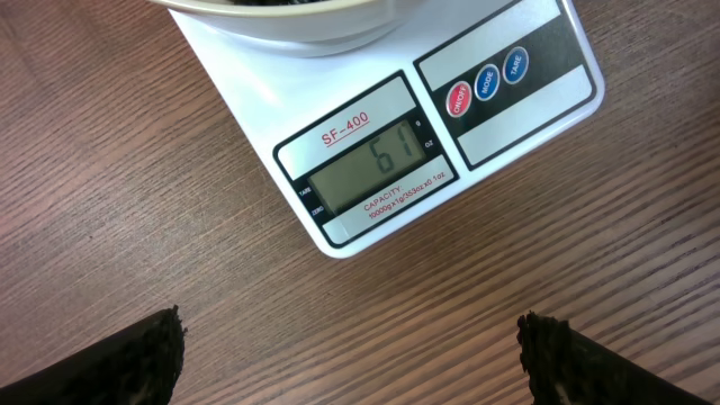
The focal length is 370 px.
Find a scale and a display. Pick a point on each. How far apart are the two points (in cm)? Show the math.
Scale: at (384, 123), depth ≈ 16.1 cm
Display: at (390, 152), depth ≈ 16.4 cm
Offset across the image ≈ 1.3 cm
Depth offset = 16.4 − 16.1 = 0.3 cm
Straight-line distance = √(offset across the image² + depth offset²) = √(1.3² + 0.3²) = 1.3 cm
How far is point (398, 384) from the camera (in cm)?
19.5
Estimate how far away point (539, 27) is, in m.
0.156
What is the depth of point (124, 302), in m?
0.191
